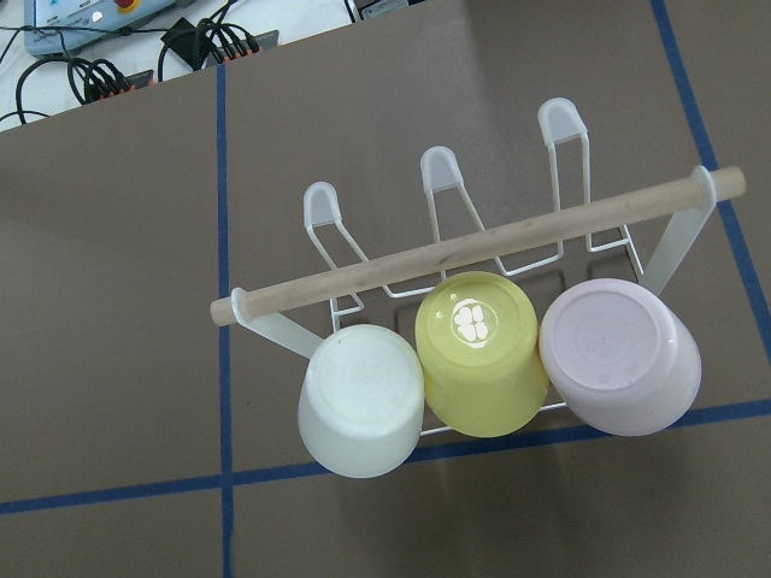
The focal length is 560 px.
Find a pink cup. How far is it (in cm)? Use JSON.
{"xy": [621, 354], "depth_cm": 23.4}
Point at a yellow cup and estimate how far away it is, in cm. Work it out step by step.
Location: (481, 367)
Edge pixels: (421, 366), (537, 343)
Span in the image = √((537 − 421)² + (366 − 343)²) = 118 px
Real span ≈ 5.4 cm
Distance from the camera = focal length × real span ÷ span in the image = 560 × 5.4 ÷ 118 = 25.6 cm
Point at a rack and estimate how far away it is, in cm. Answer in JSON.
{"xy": [440, 166], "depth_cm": 28.9}
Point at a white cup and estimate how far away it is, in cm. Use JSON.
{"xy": [359, 403], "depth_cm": 26.0}
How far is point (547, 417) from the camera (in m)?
0.39
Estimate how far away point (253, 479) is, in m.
0.43
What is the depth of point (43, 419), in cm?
49.5
